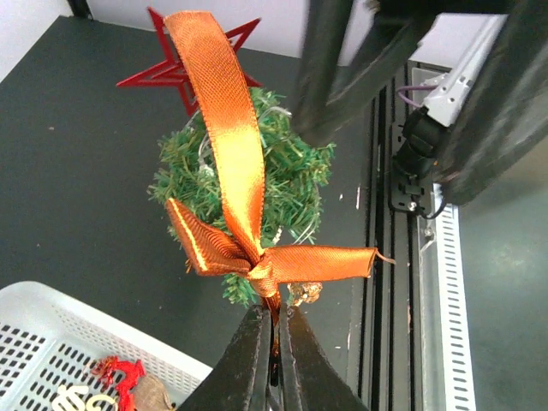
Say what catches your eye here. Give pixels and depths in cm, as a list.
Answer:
- orange ribbon bow (231,154): 7.7 cm

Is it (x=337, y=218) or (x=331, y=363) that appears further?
(x=337, y=218)

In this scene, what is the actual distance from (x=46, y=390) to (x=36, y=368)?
0.099 feet

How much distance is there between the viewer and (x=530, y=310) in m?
0.502

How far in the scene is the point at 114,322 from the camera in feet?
1.153

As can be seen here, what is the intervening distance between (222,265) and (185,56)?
4.9cm

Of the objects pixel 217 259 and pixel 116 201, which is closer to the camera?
pixel 217 259

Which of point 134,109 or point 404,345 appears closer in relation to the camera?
point 404,345

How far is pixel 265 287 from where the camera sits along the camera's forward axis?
8.5cm

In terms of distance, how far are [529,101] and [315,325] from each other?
44.3 centimetres

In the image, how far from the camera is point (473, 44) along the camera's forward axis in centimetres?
39.8

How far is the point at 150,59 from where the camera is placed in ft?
2.293

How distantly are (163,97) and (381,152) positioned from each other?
433 millimetres

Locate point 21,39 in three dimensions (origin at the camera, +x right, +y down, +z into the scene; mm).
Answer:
(-508, -337, 666)

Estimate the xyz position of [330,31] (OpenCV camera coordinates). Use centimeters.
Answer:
(1.5, -4.9, 9.2)

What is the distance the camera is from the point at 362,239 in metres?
0.540

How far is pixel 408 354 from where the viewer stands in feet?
1.517

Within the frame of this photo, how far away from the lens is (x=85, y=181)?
0.548m
